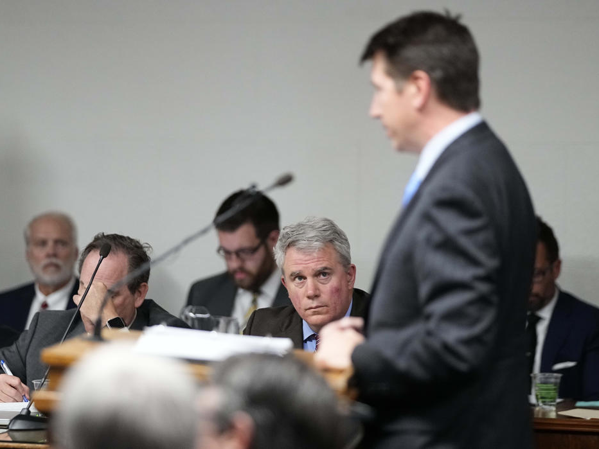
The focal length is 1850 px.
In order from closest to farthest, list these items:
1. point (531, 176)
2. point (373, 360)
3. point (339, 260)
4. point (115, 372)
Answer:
point (115, 372) < point (373, 360) < point (339, 260) < point (531, 176)

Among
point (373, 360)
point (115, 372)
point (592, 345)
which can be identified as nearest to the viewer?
point (115, 372)

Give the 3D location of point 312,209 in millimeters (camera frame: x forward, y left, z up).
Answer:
(10945, -74, 87)

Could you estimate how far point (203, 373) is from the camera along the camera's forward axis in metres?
3.36

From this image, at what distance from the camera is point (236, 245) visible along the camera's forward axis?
10.2 meters

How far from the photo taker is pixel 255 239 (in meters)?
10.2

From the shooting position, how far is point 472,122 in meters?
3.55

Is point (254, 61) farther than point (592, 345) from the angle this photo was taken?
Yes

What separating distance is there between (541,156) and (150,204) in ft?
7.96

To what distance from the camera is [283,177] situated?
13.9 feet

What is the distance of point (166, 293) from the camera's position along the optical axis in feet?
37.4

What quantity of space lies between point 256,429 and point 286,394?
0.07m

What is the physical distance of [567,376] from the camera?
900 cm

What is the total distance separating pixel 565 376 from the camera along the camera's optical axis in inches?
354

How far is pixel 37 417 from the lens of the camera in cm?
582

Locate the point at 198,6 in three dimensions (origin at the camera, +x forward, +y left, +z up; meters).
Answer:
(11.16, 0.61, 1.31)

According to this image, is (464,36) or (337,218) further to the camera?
(337,218)

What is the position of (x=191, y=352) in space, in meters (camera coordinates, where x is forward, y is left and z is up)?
(3.54, 0.21, -0.25)

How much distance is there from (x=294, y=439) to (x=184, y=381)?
15.3 inches

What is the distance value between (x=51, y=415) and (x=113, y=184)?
6.81 metres

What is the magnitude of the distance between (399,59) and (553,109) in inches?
282

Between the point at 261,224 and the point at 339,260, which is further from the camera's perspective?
the point at 261,224

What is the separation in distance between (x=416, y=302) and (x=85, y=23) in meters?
8.16
